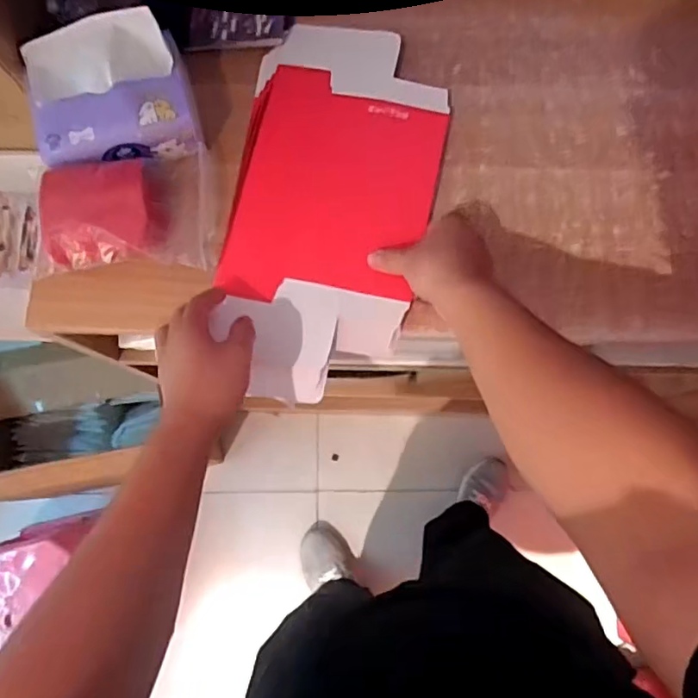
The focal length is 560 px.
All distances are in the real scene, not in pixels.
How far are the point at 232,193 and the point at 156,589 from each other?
13.71 inches

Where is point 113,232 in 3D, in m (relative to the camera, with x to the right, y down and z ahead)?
(-0.203, -0.101, 0.487)

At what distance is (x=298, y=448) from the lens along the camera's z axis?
129.4 cm

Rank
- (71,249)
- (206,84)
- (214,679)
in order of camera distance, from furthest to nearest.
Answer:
(214,679)
(206,84)
(71,249)

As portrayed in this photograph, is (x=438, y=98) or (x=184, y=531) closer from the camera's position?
(x=184, y=531)

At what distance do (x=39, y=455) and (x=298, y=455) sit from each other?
1.822 ft

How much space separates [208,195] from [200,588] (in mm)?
992

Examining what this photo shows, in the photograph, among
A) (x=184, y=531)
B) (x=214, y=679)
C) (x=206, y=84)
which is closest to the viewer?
(x=184, y=531)

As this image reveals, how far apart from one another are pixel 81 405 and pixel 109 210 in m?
0.832

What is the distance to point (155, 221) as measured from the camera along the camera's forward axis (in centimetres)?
51.1

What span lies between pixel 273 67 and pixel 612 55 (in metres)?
0.331

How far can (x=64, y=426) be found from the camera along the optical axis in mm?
1240

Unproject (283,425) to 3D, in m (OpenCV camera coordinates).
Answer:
(-0.152, 0.175, 1.297)

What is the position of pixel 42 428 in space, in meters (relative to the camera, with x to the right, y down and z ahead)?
(-0.653, 0.170, 1.202)

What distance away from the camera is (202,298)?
453 millimetres

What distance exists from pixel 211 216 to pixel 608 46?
42.1cm

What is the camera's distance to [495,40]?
22.17 inches

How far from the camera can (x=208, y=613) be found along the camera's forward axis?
121.9cm

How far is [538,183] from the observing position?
20.70 inches

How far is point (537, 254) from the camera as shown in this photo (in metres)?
0.516

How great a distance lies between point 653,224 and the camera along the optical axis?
51.7 centimetres

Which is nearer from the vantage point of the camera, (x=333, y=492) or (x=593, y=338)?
(x=593, y=338)

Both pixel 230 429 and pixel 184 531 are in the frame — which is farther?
pixel 230 429
